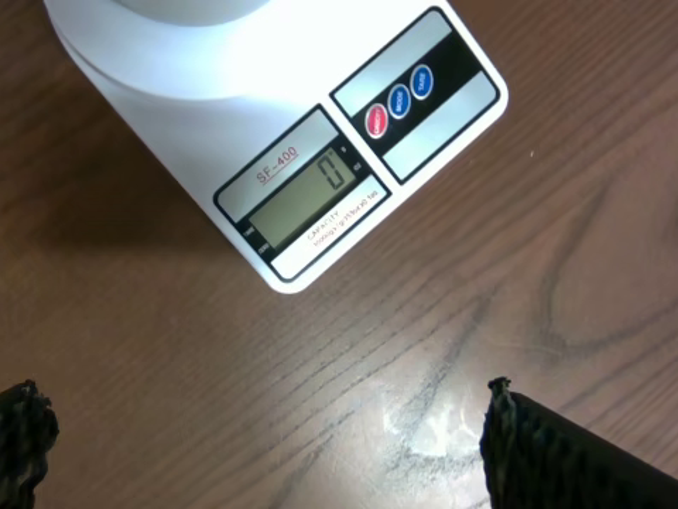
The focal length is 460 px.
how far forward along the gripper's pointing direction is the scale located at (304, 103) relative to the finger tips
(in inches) 6.0 inches
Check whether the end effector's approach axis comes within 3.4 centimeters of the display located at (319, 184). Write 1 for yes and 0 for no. 1
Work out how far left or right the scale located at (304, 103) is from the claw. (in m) right: 0.015 meters
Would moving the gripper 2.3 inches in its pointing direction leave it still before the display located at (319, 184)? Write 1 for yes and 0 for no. 1
